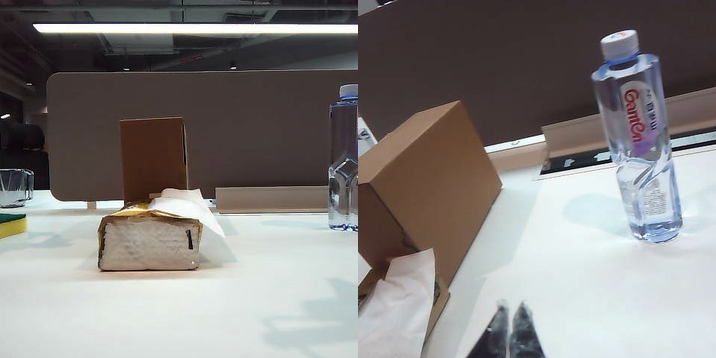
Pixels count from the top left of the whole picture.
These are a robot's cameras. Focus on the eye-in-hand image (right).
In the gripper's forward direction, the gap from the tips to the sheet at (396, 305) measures 16.9 cm.
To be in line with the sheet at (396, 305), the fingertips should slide 15.2 cm to the left.
